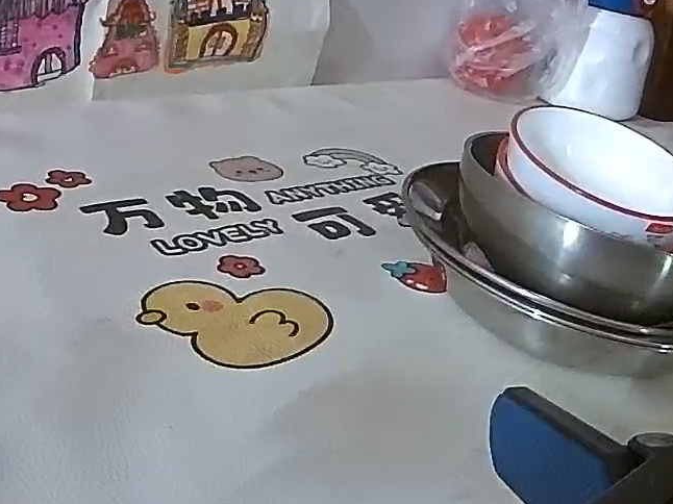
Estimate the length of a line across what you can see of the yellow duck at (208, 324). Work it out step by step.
True size: about 7.2 cm
Opposite edges: (135, 318), (329, 334)
Size in pixels = sqrt((329 - 135)^2 + (334 - 318)^2) = 195 px
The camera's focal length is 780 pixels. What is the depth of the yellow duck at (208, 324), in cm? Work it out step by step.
Distance = focal length * true size / size in pixels = 780 * 7.2 / 195 = 28.8 cm
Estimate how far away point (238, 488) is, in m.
0.207
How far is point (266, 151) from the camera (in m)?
0.462
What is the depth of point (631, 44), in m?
0.628
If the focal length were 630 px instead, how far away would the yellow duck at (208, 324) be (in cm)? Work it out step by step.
Distance = focal length * true size / size in pixels = 630 * 7.2 / 195 = 23.3 cm
